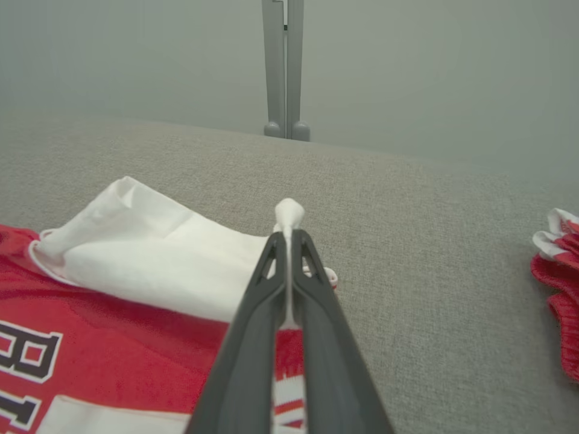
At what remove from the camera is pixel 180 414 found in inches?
5.32

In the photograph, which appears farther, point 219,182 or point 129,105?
point 129,105

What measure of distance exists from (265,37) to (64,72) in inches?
21.95

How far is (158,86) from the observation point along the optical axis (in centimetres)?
68.9

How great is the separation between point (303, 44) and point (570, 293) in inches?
22.44

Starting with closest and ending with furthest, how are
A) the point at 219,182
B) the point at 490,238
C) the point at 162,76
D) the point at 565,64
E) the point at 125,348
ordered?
the point at 125,348
the point at 490,238
the point at 219,182
the point at 565,64
the point at 162,76

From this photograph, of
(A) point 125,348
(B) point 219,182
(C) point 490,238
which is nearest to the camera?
(A) point 125,348

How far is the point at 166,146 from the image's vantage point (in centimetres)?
33.4

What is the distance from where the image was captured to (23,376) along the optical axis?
145mm

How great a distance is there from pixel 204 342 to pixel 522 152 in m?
0.70

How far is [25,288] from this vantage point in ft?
0.58

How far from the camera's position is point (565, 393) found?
152mm

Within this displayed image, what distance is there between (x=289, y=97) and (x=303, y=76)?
0.181ft

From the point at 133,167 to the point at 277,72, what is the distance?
426 millimetres

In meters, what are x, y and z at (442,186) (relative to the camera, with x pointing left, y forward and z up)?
(-0.148, 0.291, 0.029)

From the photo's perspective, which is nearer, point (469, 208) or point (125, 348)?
point (125, 348)

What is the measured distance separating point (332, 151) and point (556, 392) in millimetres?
272

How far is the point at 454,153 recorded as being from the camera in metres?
0.63

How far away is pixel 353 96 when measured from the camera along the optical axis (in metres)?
0.61

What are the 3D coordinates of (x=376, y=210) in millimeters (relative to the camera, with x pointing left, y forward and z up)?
(-74, 254, 5)

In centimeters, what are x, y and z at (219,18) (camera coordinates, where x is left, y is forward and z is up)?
(13.6, 56.5, 38.7)

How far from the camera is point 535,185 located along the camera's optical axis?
30.5 cm

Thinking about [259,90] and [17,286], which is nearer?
[17,286]
